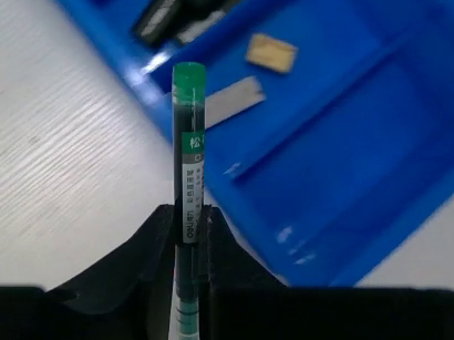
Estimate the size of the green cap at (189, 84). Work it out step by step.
Physical span ≈ 1.1 cm
Edges: (189, 62), (189, 101)
Span in the image = 101 − 62 = 39 px
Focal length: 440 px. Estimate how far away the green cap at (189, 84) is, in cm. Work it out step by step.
Distance = focal length × physical span / span in the image = 440 × 1.1 / 39 = 12.4 cm
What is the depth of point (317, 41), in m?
0.339
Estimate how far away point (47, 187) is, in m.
0.314
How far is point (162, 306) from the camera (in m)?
0.092
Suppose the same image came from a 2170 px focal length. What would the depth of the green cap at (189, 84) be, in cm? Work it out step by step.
Distance = focal length × physical span / span in the image = 2170 × 1.1 / 39 = 61.2 cm
